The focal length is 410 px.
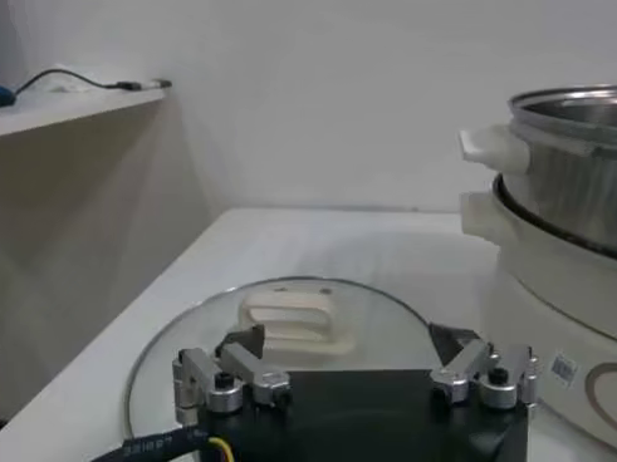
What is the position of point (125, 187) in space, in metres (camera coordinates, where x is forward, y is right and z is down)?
(0.798, -0.348, -0.082)

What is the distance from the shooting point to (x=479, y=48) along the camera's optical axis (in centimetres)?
58.2

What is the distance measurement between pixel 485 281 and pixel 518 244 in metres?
0.194

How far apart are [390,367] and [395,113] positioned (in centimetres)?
41.8

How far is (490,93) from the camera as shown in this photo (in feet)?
1.976

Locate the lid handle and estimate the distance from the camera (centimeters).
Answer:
[293, 316], 35.4 centimeters

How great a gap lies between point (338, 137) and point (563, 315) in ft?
1.545

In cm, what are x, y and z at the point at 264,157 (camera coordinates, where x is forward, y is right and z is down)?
(72.2, -7.5, -12.7)

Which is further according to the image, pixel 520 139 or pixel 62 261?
pixel 62 261

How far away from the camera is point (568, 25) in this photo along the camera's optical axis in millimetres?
544

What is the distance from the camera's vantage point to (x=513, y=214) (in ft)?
0.985

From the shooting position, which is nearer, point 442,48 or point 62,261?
point 442,48

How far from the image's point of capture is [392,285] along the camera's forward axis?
49.5cm

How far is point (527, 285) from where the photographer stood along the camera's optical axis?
1.017 feet

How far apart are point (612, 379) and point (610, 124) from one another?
0.856 feet

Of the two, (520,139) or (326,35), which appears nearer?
(520,139)

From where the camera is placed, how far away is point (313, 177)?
2.351 feet

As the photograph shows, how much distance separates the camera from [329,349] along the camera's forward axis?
1.157 feet
